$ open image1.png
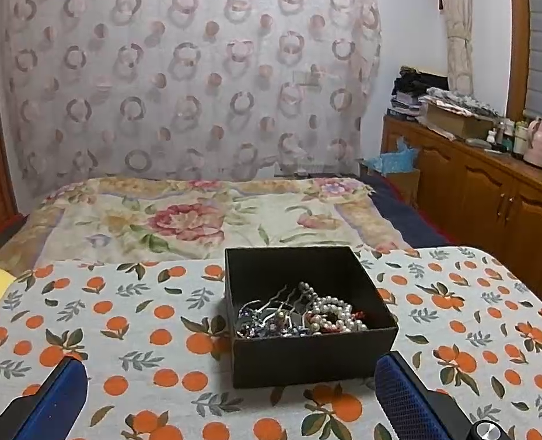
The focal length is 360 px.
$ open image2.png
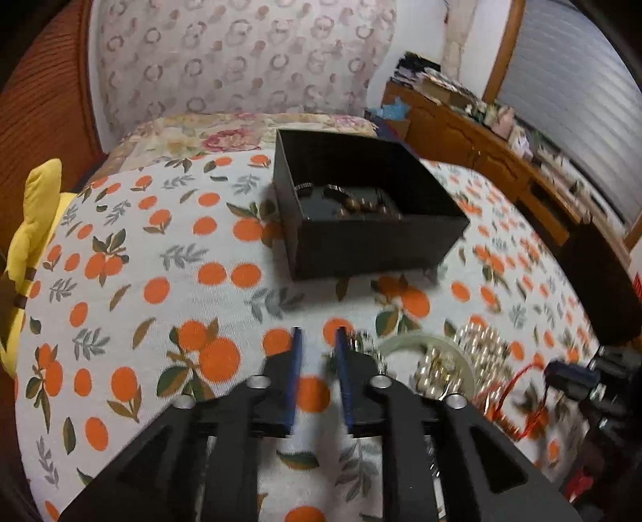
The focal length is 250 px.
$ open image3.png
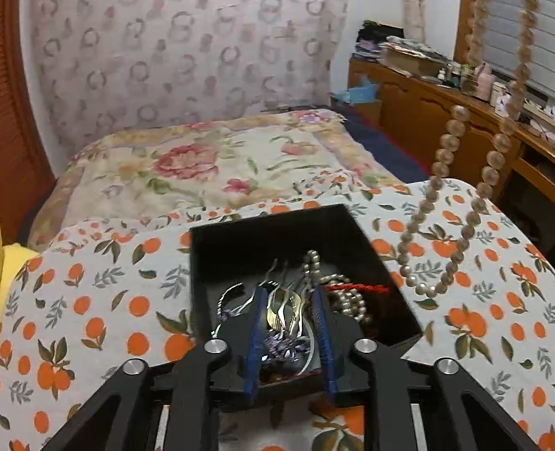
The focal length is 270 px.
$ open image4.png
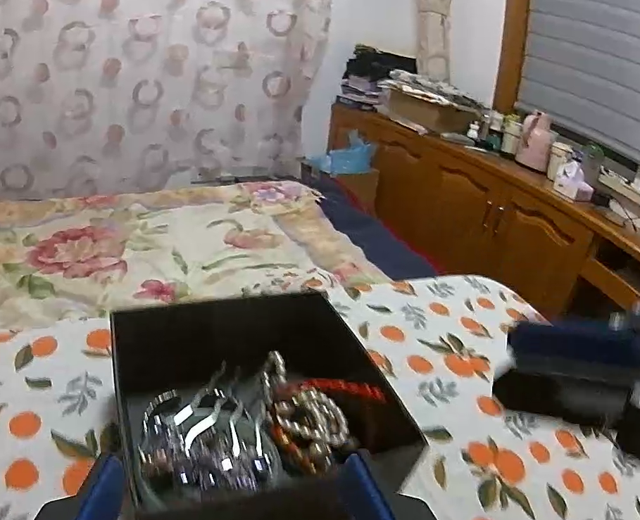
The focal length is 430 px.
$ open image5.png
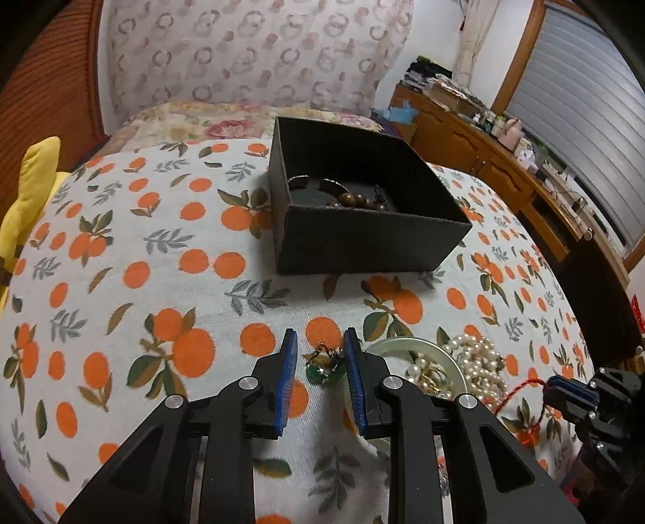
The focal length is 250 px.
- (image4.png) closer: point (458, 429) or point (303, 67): point (458, 429)
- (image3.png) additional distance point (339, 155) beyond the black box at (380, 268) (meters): 0.82
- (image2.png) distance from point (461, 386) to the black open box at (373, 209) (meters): 0.15
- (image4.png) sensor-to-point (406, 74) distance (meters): 1.81
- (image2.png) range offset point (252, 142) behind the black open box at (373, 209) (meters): 0.68
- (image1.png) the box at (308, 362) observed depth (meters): 0.26
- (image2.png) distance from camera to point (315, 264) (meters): 0.16
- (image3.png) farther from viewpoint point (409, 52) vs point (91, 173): point (409, 52)
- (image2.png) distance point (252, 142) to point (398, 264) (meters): 0.95
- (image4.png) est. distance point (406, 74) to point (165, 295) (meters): 1.52
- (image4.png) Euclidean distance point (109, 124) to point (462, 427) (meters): 1.96
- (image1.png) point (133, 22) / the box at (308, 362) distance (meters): 2.08
